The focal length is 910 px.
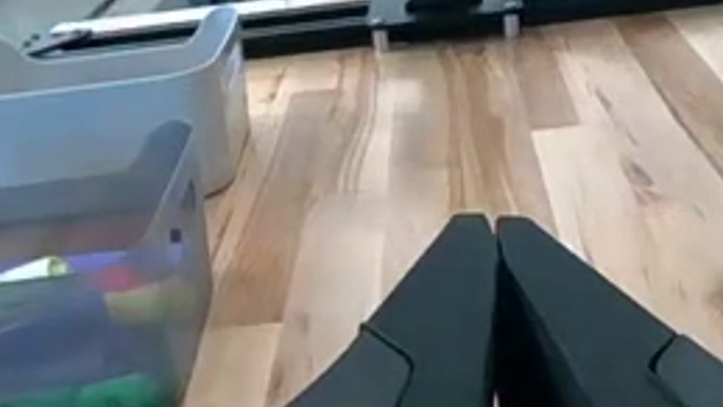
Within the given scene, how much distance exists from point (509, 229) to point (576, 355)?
0.031 m

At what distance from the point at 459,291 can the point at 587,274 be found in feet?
0.045

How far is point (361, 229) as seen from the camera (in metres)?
0.482

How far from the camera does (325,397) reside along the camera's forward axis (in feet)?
0.215

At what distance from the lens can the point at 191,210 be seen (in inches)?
16.40

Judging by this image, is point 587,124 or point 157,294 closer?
point 157,294

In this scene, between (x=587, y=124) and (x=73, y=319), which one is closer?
(x=73, y=319)

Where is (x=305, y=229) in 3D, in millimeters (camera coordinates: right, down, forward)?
(-29, 13, 491)

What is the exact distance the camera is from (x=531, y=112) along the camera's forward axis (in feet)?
1.901

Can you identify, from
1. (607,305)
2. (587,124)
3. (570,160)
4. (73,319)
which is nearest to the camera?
(607,305)

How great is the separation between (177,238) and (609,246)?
0.199 m

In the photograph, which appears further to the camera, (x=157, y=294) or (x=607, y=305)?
(x=157, y=294)

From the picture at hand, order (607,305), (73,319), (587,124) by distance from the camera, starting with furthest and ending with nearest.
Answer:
(587,124) → (73,319) → (607,305)

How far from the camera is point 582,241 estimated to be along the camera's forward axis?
1.432 feet

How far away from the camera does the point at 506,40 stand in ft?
2.322

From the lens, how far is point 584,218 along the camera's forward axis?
17.88 inches

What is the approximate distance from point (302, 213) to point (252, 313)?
93mm

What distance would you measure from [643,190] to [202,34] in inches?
12.34

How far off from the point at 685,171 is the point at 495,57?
23.1 cm

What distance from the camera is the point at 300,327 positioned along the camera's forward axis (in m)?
0.414

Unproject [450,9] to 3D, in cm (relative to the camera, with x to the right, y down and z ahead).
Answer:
(7.4, -15.9, 72.4)

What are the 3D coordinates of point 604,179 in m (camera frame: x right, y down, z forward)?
(0.133, -0.013, 0.486)

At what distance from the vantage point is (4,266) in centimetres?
50.5
